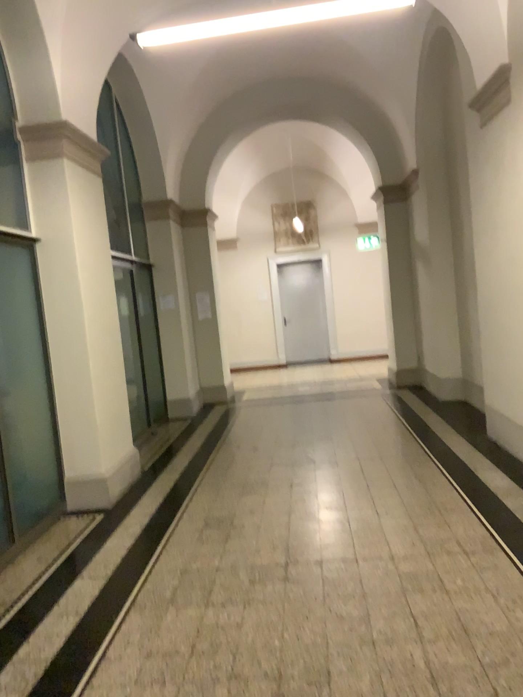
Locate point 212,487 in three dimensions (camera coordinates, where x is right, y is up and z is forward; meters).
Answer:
(-0.40, -1.23, 4.89)

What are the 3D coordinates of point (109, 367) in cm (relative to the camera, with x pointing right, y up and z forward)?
(-128, -23, 493)

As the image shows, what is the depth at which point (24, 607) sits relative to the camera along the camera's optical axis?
10.1 feet

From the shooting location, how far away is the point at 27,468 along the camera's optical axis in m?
4.21

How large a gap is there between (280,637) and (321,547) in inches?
36.9

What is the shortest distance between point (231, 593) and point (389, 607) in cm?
81

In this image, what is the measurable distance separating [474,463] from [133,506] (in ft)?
8.69

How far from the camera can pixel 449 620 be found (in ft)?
8.59

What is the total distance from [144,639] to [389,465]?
2674 mm

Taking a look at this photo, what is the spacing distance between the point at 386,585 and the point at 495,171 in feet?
10.9

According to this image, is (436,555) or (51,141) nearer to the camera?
(436,555)

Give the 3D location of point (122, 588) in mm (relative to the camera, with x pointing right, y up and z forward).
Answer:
(-768, -1379, 3256)

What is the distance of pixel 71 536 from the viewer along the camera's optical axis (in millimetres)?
4051

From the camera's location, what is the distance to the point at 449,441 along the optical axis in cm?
496

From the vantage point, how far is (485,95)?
480 cm

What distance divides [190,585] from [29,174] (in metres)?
3.23

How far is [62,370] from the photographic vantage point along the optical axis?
15.1 feet

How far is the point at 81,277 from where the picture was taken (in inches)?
184

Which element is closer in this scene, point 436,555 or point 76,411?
point 436,555

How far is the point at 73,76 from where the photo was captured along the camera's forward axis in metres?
4.56
